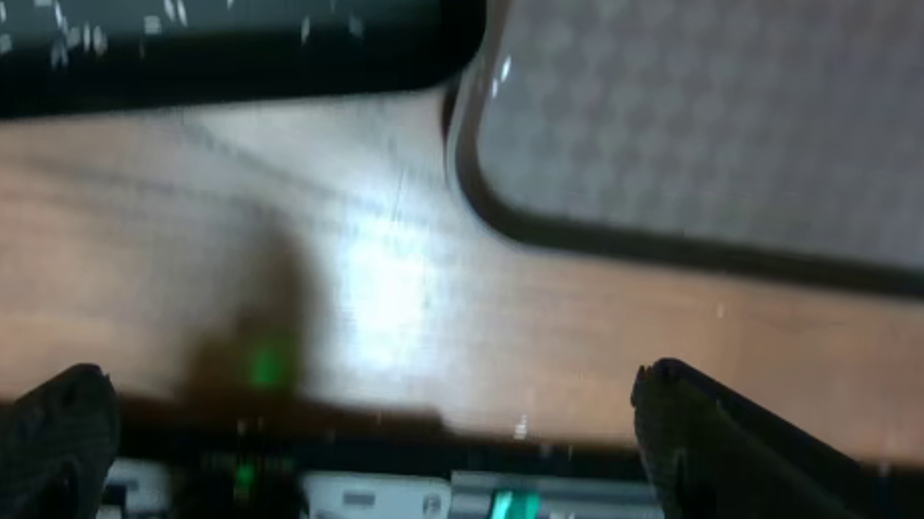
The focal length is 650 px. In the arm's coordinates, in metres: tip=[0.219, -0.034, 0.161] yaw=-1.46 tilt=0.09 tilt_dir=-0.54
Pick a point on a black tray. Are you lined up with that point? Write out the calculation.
Black tray: pixel (394, 38)
Going straight down, the gripper lands at: (344, 88)
Error right in the image ≈ 0.018 m
Error up in the image ≈ 0.021 m
Image right, in the arm's axes = (cos(yaw), sin(yaw)) = (cos(-1.46), sin(-1.46)) = (0.111, -0.994)
Image up, in the arm's axes = (-sin(yaw), cos(yaw)) = (0.994, 0.111)
Move = error right * image right + error up * image up = 0.018 * (0.111, -0.994) + 0.021 * (0.994, 0.111) = (0.023, -0.016) m
New position = tip + move = (0.219, -0.034) + (0.023, -0.016) = (0.242, -0.050) m
Length of the move = sqrt(0.023^2 + (-0.016)^2) = 0.028 m
Lined up (within 0.02 m)? 0.028 >= 0.02, so no
